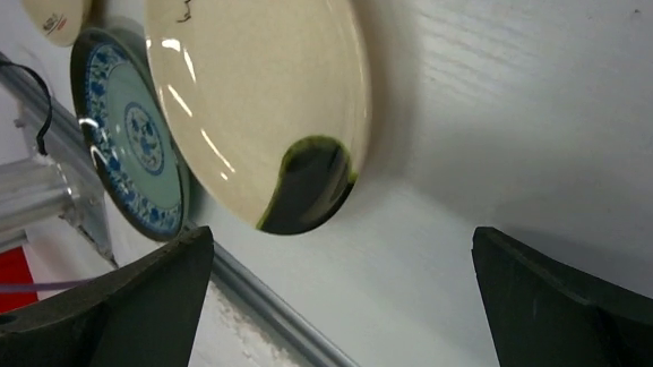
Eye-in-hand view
(1) Is the cream plate seen at [256, 48] on the left or right of the gripper as seen in the photo?
[A] left [B] right
Solution: [A]
(2) What's the approach-axis offset to the cream plate seen at [256, 48] from the fingertips?
[A] 5.8 inches [B] 3.7 inches [C] 2.3 inches
Solution: [B]
